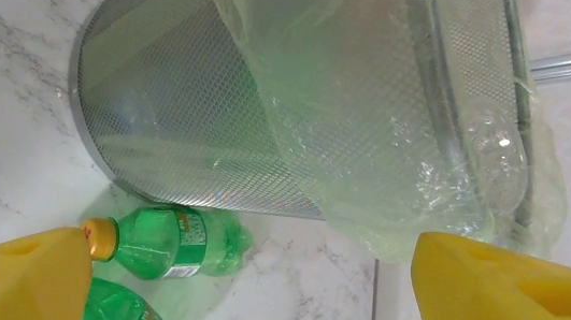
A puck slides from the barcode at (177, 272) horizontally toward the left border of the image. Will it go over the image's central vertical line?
no
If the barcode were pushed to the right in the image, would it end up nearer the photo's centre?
yes
